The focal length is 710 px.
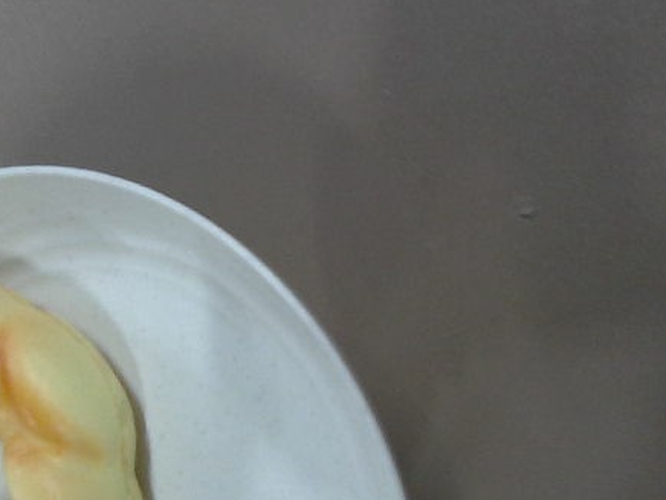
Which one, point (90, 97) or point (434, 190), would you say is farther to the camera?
point (90, 97)

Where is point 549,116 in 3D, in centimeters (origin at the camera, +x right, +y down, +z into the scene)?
(6.7, -4.1, 21.6)

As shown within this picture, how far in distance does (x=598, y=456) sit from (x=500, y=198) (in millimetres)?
87

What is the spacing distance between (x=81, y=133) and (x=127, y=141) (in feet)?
0.08

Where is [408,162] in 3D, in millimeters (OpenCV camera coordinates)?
(26, -30, 237)

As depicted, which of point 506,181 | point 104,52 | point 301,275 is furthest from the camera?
point 104,52

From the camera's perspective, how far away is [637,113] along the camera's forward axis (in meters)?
0.20

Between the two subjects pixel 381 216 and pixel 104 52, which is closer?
pixel 381 216

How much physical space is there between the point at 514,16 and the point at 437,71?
2.9 centimetres

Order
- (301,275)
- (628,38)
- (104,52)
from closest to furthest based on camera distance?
(628,38), (301,275), (104,52)

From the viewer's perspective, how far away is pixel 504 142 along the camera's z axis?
0.22 metres

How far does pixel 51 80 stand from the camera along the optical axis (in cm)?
30.0

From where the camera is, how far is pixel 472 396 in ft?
0.77

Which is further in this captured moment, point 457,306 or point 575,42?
point 457,306

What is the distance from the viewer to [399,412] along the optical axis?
24.2 cm

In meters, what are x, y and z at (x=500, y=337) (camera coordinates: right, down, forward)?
(0.055, 0.028, 0.230)

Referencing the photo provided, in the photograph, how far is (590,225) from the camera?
0.704 ft

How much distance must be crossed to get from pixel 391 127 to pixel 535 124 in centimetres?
4.8

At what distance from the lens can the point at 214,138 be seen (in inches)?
10.54

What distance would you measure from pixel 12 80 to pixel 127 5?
6.8 centimetres

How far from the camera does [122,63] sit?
283 millimetres

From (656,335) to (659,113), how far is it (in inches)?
2.60

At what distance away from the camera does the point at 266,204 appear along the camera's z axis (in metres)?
0.26
